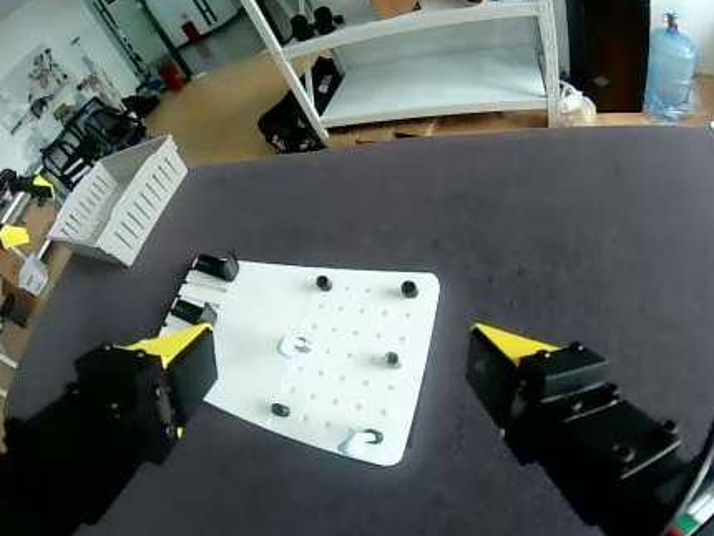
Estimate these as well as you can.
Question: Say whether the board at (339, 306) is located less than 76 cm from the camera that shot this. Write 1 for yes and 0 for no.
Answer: 1

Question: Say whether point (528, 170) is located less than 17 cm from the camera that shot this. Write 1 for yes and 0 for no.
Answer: 0

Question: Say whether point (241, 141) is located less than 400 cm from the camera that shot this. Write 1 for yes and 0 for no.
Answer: 1

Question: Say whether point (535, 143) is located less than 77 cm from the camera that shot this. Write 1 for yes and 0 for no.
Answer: 1

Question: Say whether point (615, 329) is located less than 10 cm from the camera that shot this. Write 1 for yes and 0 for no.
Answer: 0

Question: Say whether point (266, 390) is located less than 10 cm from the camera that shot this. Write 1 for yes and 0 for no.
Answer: 0

